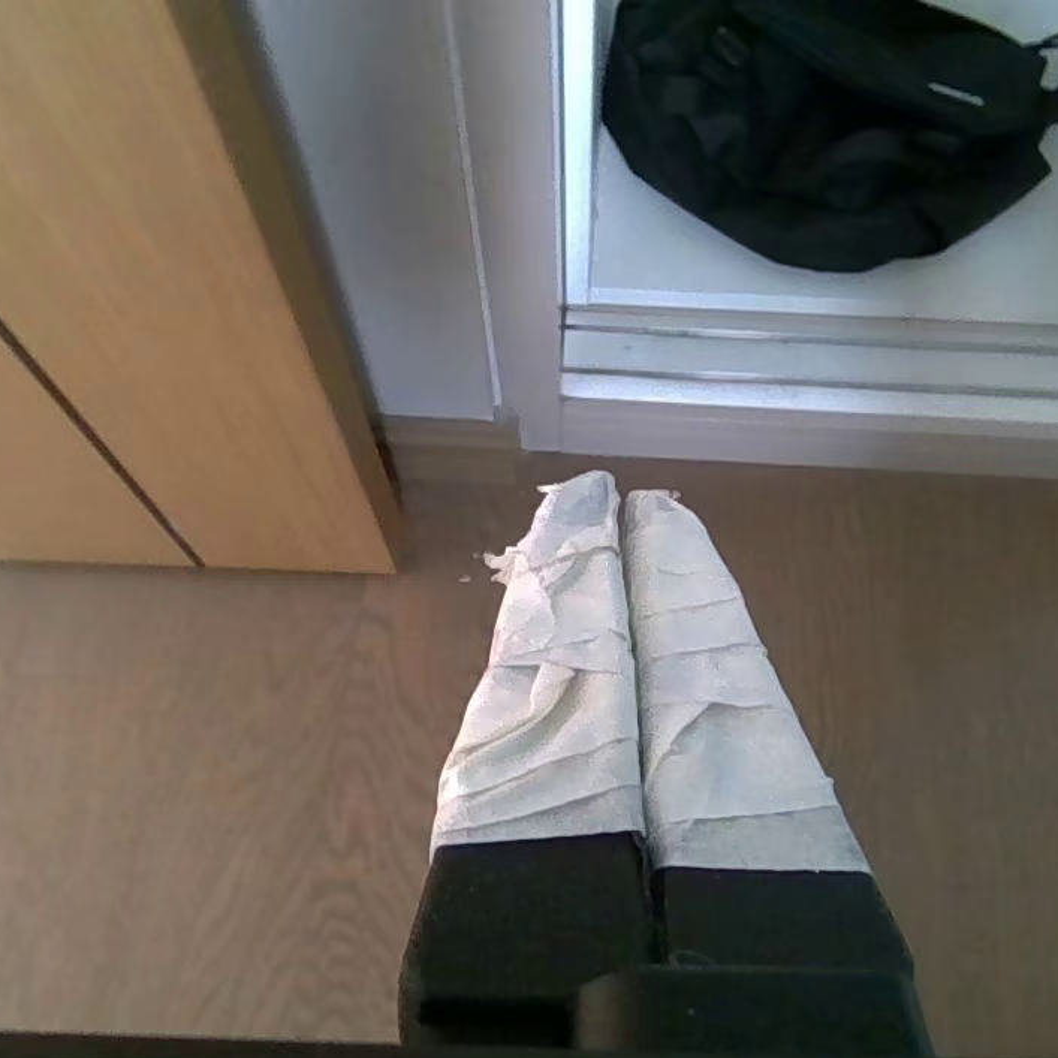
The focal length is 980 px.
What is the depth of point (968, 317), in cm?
78.2
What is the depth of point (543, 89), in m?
0.489
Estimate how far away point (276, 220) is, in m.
0.430
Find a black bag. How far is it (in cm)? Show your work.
Position in the image: (832, 121)
Edge pixels: (612, 135), (1042, 135)
Apparent size = 1042 - 612 = 430 px
True size ~ 34.9 cm
Depth = focal length * true size / apparent size = 980 * 34.9 / 430 = 79.5 cm
